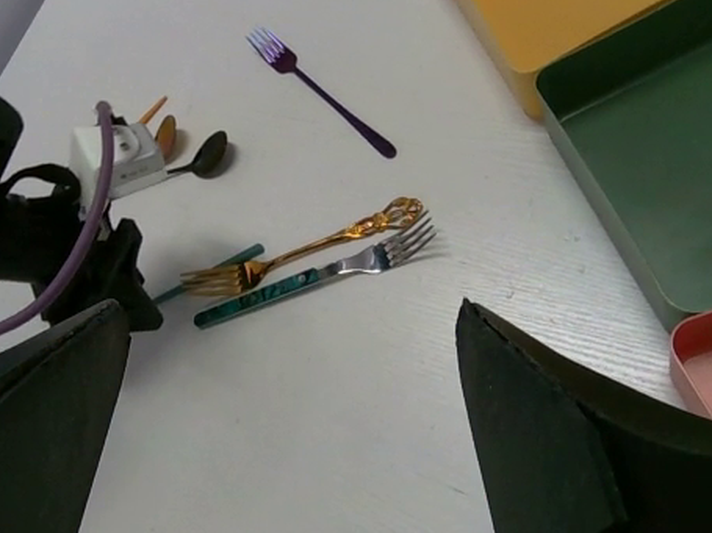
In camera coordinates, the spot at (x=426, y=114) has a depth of 49.3 cm.
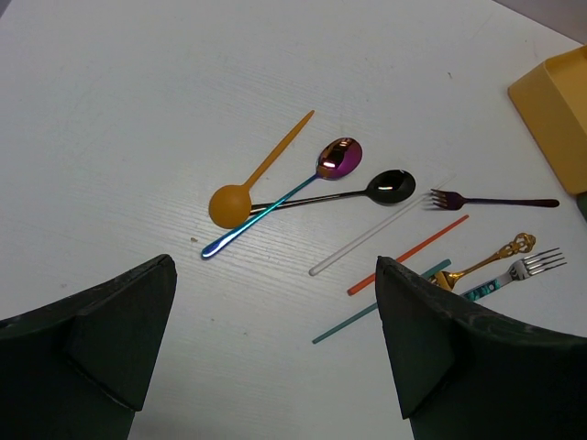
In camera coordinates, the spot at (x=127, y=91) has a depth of 37.4 cm.
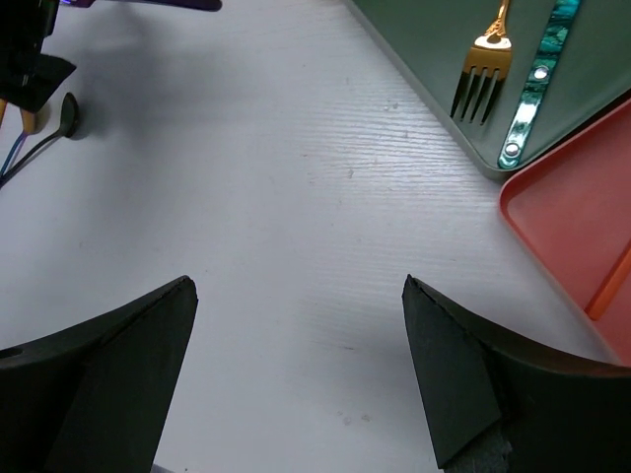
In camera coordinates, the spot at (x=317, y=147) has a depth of 29.2 cm.
